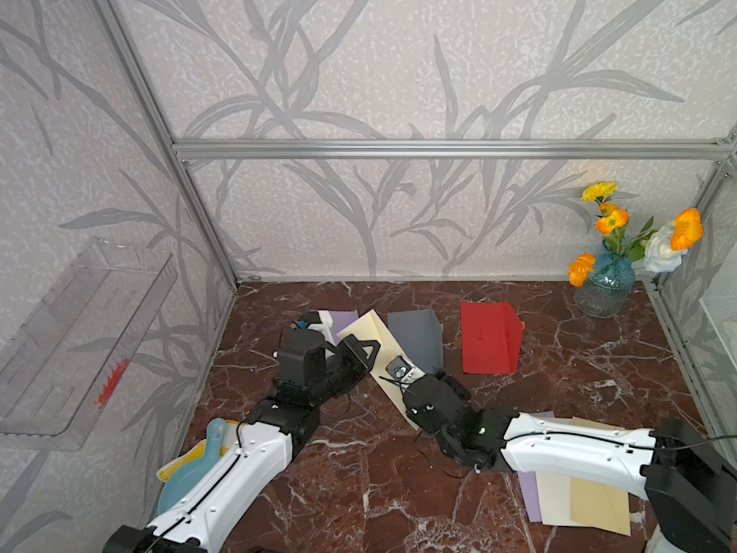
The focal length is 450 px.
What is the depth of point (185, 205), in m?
1.04
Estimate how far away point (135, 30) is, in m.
0.80
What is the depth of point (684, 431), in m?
0.48
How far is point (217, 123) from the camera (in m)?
0.93
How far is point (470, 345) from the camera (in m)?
1.10
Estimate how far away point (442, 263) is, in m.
1.24
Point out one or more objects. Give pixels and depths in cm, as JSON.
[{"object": "pale yellow envelope", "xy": [367, 329], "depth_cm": 84.6}, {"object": "lilac envelope with gold seal", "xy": [338, 325], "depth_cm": 79.1}, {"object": "grey envelope with gold seal", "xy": [419, 334], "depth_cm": 112.0}, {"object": "red envelope", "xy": [492, 332], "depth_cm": 112.3}, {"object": "blue glass vase", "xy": [606, 291], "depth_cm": 107.5}, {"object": "cream white envelope", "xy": [553, 490], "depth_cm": 86.5}]
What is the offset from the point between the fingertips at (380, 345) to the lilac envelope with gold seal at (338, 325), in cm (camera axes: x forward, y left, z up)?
-3.4, 7.1, 3.8
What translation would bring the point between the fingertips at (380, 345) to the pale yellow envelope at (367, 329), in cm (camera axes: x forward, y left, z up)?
2.0, 2.6, 3.0
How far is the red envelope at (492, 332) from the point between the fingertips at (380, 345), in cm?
38.8
